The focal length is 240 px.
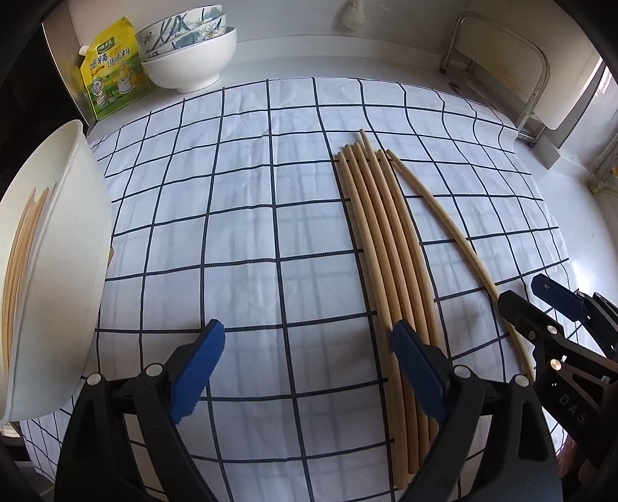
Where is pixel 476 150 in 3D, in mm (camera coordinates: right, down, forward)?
(186, -121, 193)

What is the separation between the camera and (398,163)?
17.0 centimetres

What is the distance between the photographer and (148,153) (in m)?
0.179

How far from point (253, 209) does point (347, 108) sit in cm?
14.4

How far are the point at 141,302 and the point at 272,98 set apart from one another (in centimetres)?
21.1

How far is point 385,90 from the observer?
0.620 feet

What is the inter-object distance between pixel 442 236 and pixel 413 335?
8.7 centimetres

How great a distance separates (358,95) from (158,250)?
22.5 cm

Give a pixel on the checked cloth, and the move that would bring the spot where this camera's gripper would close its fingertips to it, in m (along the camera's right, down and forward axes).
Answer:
[240, 216], offset (-0.045, -0.063, 0.019)

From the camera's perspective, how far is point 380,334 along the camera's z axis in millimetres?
122

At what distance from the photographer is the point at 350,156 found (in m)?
0.170

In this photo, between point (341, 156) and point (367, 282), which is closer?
point (367, 282)

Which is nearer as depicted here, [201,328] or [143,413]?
[143,413]

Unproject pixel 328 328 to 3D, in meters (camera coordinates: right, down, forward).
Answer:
(0.011, 0.037, 0.124)

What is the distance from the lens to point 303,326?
4.89 inches

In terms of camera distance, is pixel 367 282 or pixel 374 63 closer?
pixel 367 282

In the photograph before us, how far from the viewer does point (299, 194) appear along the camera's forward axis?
0.158 meters

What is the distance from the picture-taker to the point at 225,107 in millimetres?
191

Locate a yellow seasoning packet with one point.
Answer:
[112, 70]

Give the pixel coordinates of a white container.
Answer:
(50, 270)
